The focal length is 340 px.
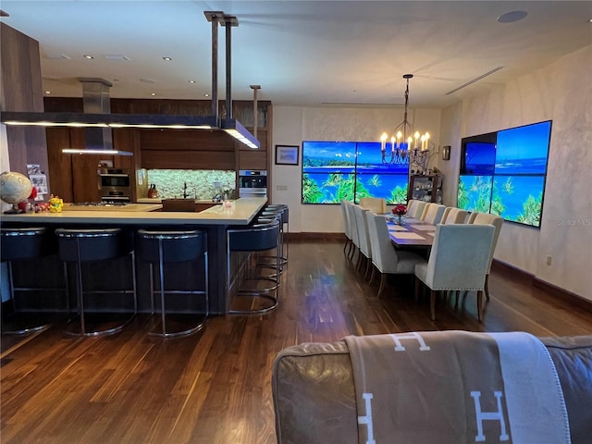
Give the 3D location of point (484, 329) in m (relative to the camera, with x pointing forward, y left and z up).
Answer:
(2.99, -1.66, -0.95)

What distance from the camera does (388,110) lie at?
695 centimetres

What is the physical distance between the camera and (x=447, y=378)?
852 millimetres

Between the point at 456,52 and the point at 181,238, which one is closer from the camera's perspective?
the point at 181,238

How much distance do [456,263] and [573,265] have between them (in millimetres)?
1733

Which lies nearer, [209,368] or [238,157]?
[209,368]

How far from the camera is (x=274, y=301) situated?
11.9ft

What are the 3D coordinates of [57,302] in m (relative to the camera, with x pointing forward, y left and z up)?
(3.30, 2.31, -0.78)

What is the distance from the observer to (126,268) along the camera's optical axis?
129 inches

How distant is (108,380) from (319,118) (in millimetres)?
5984

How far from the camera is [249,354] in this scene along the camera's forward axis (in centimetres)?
254

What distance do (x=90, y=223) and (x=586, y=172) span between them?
5.01 meters

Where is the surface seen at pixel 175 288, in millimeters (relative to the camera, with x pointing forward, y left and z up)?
(3305, 1174, -643)

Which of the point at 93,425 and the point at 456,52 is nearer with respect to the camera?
the point at 93,425

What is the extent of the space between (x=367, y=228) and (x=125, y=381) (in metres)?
2.89

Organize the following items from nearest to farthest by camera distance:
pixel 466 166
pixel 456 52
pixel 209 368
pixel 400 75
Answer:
1. pixel 209 368
2. pixel 456 52
3. pixel 400 75
4. pixel 466 166

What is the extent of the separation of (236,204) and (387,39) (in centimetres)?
256

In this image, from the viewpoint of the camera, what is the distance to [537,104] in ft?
14.2

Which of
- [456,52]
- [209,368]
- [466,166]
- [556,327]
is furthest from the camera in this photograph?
[466,166]

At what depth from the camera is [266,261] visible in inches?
207

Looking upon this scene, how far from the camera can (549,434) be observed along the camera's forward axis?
825 mm

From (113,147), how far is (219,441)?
224 inches

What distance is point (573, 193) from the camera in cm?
375
